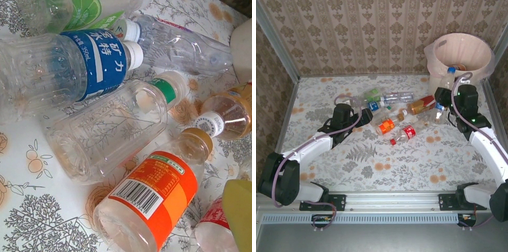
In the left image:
For the jaws to point directly at the blue-label bottle at [46, 73], the camera frame direction is up.
Relative to the gripper, the amber bottle at [241, 106] is on the right.
Only counting the approach direction, the red-label bottle at [213, 230] is forward of the fingertip plane by 94 mm.
Distance from the fingertips to the orange-label bottle at [151, 199]: 108 mm.
Aligning the claw with the red-label bottle at [213, 230] in the gripper's own frame takes 116 mm to the right and 151 mm down.
